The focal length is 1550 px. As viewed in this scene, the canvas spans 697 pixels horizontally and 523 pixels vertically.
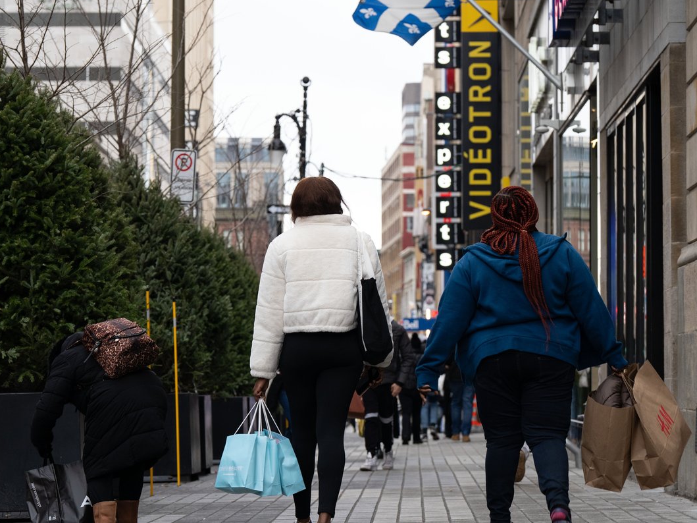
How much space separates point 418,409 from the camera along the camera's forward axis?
24865 mm

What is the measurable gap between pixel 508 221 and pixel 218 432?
35.6 ft

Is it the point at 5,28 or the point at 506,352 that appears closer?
the point at 506,352

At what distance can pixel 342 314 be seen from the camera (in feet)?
26.2

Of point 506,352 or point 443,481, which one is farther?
point 443,481

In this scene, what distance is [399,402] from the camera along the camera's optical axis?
26.0m

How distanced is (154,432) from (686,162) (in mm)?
5497

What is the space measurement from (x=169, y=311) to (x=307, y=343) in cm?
850

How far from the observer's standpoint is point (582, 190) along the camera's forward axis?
1960 cm

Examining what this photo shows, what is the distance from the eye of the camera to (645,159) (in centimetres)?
1379

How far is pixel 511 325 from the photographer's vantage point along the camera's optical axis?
801cm

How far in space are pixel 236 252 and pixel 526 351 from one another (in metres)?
18.5

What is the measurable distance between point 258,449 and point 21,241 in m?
3.09

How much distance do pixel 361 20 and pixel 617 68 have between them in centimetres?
635

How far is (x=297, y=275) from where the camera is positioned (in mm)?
8092

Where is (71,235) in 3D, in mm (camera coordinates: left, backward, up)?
(1876, -10450, 176)

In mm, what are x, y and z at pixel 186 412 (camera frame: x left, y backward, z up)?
(1558, -14881, -1454)

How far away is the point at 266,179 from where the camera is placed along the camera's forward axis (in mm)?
57816

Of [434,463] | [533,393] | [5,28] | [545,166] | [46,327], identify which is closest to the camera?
[533,393]

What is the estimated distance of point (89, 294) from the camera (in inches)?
411

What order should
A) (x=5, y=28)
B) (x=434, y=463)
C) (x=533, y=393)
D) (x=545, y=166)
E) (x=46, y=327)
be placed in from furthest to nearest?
(x=5, y=28)
(x=545, y=166)
(x=434, y=463)
(x=46, y=327)
(x=533, y=393)

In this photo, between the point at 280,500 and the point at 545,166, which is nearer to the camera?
the point at 280,500

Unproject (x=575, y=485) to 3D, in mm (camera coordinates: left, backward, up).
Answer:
(-1944, -13294, -1919)
